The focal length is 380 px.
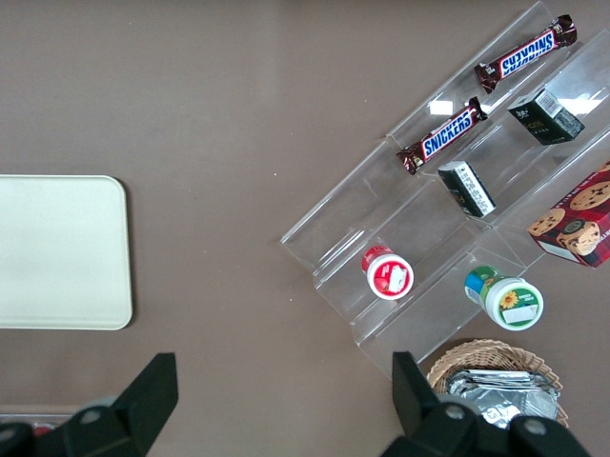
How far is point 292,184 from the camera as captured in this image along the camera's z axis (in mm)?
603

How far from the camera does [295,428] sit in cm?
66.6

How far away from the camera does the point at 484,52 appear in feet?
1.833

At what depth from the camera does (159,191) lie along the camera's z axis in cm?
60.9

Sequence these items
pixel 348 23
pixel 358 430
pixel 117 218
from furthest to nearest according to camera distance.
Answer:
pixel 358 430 > pixel 117 218 > pixel 348 23

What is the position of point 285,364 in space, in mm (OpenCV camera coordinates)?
(-43, 237, 647)

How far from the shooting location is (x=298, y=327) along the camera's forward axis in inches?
24.99

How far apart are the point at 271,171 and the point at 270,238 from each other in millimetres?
107

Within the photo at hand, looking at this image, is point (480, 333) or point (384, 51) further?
point (480, 333)

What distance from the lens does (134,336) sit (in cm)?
64.7

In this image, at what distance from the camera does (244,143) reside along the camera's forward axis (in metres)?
0.594

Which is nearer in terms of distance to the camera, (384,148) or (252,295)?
(384,148)

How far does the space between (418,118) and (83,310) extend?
2.065 feet

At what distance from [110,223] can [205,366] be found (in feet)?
0.942

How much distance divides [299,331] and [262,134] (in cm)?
33.0

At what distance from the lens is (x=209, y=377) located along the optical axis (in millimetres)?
655

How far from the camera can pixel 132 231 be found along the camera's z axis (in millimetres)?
618

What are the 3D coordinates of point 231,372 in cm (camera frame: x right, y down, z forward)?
(-13.7, 25.4, 65.3)

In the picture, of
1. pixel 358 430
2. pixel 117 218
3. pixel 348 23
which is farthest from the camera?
pixel 358 430

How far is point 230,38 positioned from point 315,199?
0.900 ft

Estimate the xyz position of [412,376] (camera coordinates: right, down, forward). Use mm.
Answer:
(31, 47, 118)

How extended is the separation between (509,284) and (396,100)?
1.082 ft
